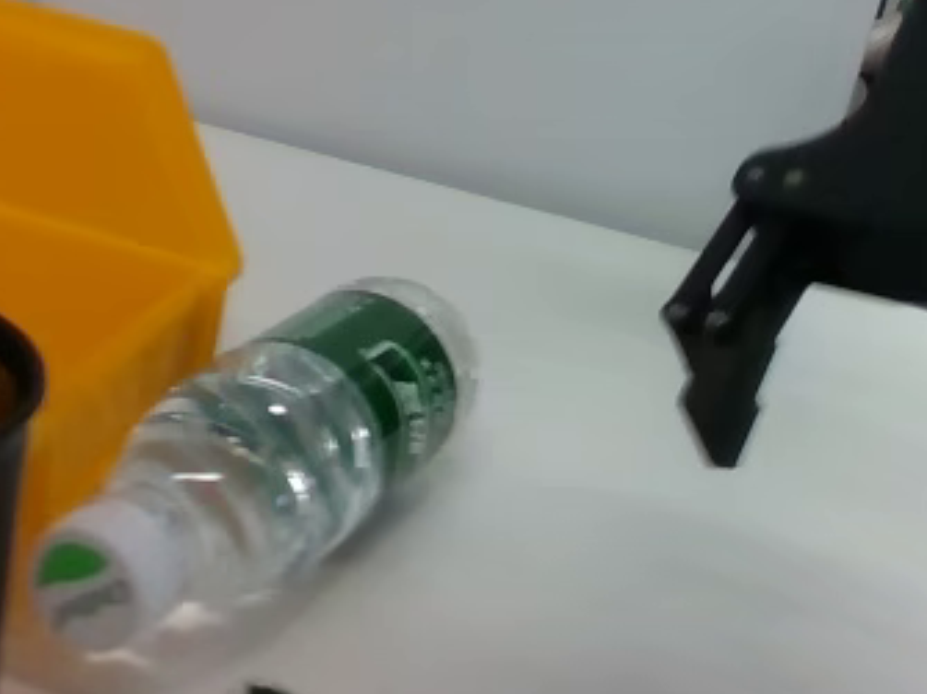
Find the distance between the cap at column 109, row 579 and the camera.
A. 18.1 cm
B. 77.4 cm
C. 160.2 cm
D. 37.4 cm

D. 37.4 cm

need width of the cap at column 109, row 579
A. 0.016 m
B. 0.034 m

B. 0.034 m

